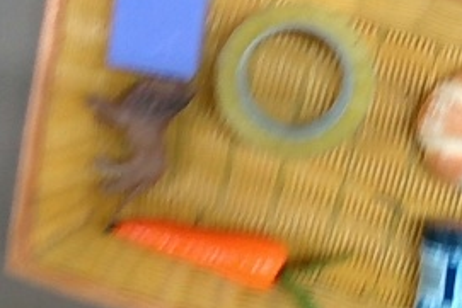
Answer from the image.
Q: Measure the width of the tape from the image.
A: 0.119 m
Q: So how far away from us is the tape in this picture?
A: 0.511 m
